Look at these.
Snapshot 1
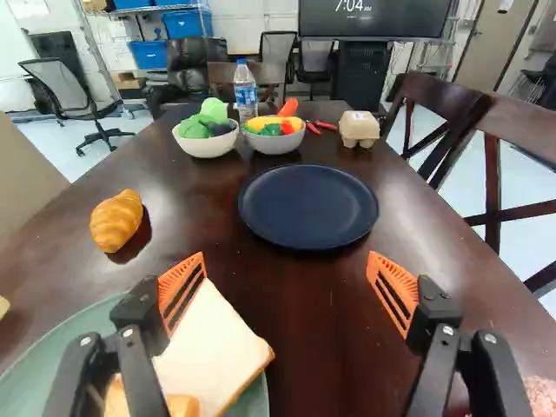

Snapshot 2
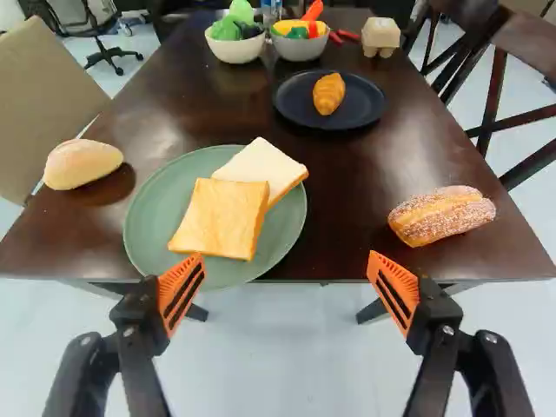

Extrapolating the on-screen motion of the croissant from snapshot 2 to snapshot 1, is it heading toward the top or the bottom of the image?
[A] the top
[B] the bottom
B
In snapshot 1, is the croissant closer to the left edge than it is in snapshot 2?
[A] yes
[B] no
A
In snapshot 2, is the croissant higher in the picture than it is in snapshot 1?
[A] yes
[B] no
A
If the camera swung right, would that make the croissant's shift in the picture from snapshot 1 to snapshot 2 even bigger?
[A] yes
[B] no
B
